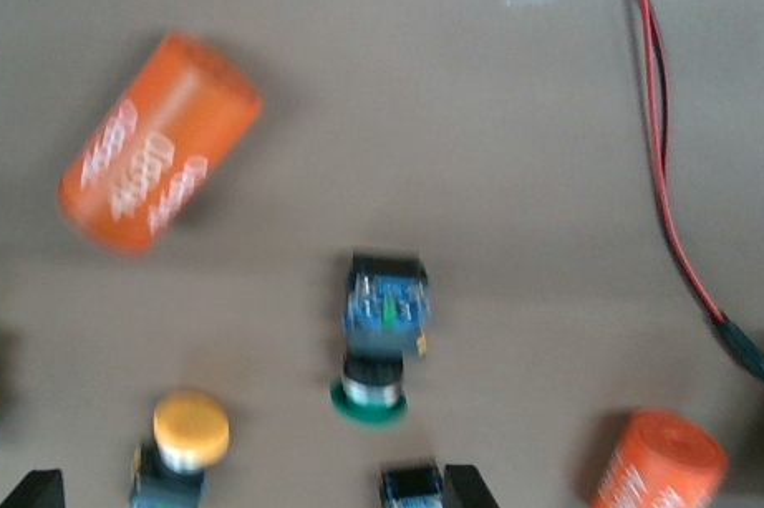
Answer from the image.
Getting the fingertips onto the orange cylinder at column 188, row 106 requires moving 30 mm to the left, 104 mm up and 79 mm forward.
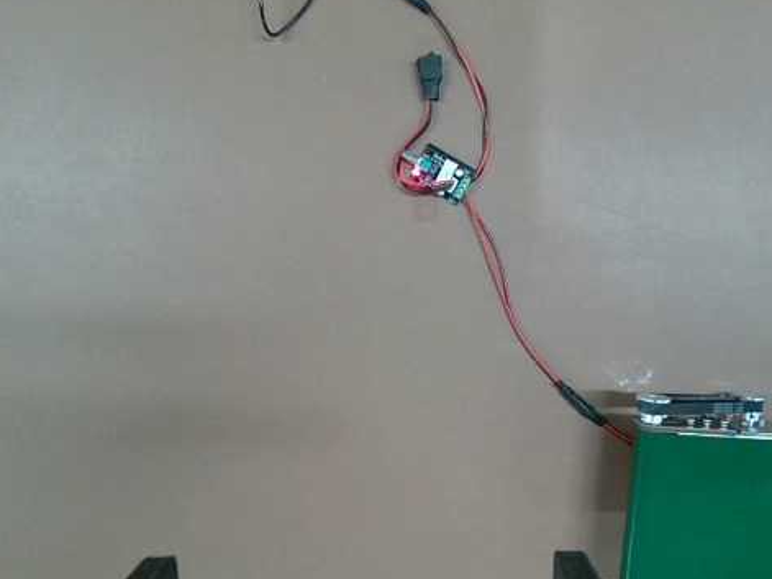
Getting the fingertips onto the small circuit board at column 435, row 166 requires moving 31 mm to the right, 168 mm up and 405 mm forward.
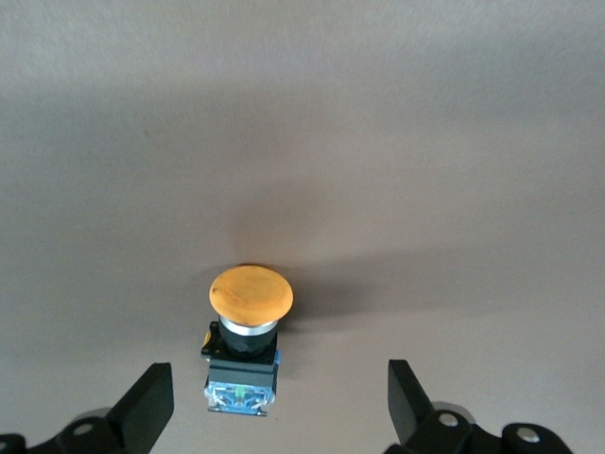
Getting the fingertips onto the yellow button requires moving 15 mm to the left, 32 mm up and 8 mm forward.
